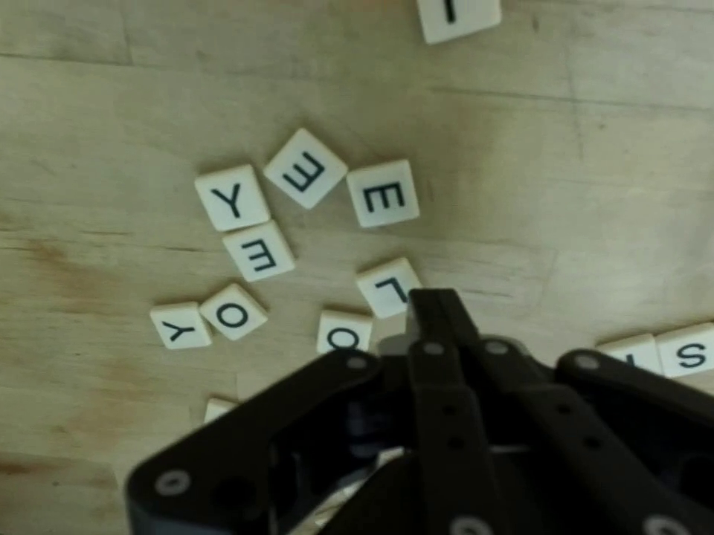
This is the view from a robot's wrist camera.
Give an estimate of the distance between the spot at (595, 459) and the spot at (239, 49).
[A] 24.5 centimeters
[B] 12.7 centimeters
[B]
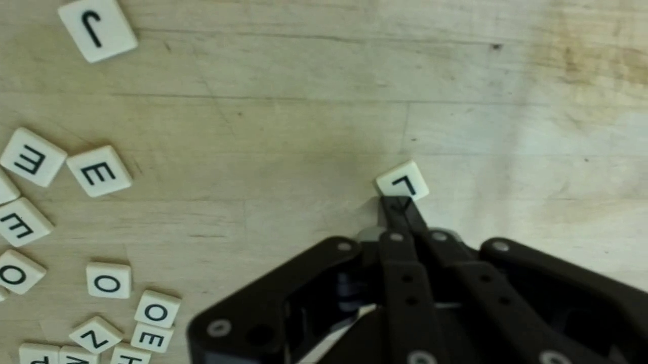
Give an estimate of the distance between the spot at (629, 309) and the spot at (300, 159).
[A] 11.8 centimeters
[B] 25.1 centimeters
[A]
